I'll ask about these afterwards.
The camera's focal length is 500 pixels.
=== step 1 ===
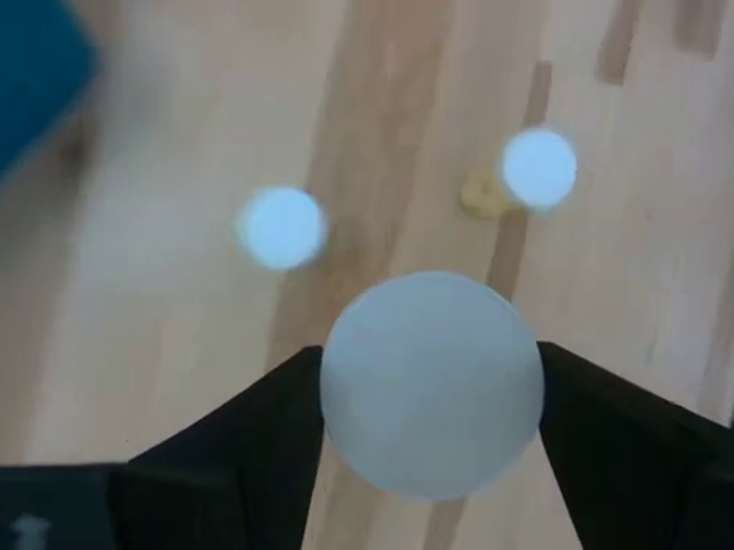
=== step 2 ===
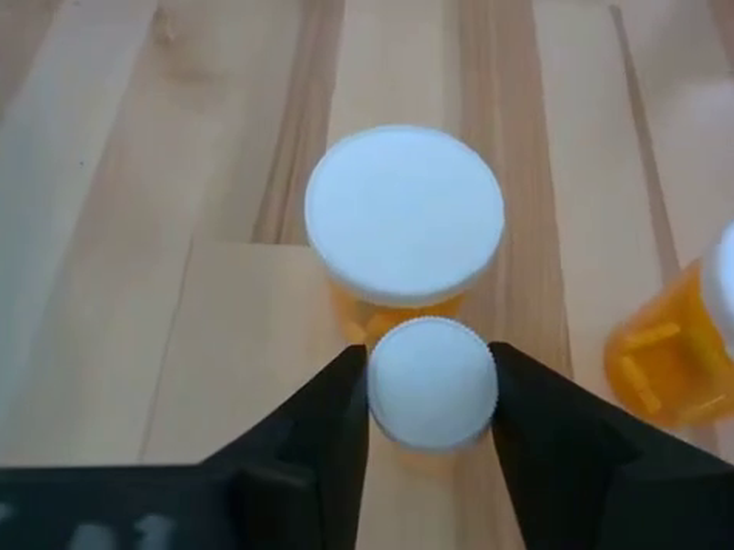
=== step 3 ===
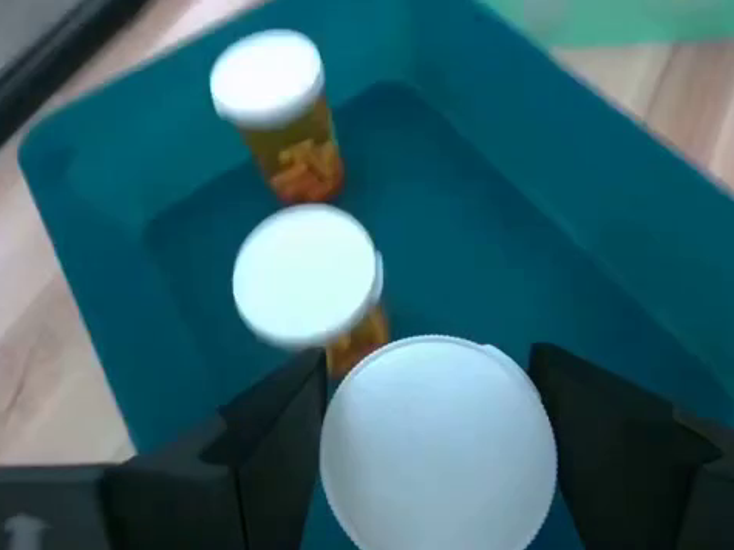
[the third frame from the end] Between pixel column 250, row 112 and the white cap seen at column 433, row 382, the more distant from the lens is pixel column 250, row 112.
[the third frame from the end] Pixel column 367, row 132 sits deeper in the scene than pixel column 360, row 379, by 0.126 meters.
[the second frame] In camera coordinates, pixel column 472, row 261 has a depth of 0.105 meters.
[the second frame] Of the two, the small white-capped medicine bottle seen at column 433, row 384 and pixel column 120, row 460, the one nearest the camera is the small white-capped medicine bottle seen at column 433, row 384.
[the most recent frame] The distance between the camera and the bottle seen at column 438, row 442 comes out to 0.089 meters.
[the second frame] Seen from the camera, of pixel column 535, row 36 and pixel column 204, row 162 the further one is pixel column 535, row 36.
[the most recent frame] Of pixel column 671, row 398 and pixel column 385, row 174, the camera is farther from pixel column 385, row 174.
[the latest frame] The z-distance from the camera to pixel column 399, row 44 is 0.263 meters.
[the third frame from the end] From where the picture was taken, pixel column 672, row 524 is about 0.059 meters away.
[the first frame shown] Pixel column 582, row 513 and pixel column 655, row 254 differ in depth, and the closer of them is pixel column 582, row 513.
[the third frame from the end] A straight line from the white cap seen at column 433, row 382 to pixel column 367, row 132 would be 0.153 meters long.
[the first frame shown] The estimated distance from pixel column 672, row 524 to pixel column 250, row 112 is 0.206 meters.
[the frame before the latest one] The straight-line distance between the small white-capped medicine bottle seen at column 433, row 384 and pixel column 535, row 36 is 0.200 meters.
